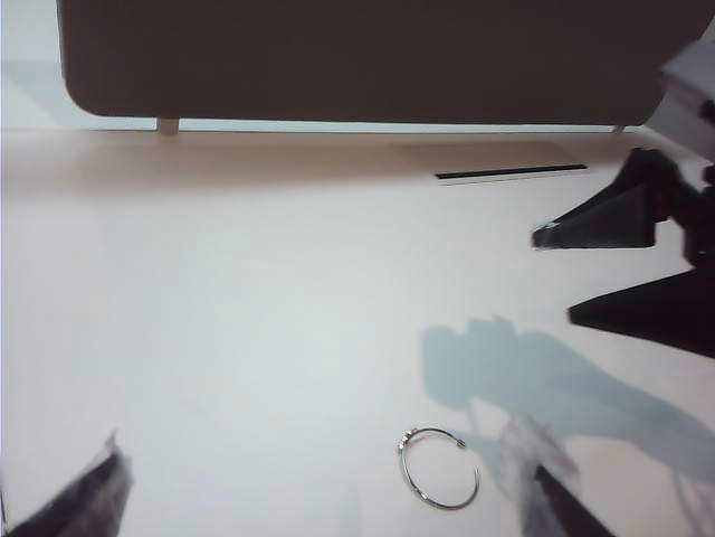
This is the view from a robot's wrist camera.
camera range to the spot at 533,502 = 83 millimeters
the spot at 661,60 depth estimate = 1006 millimeters
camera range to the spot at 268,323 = 389 millimeters
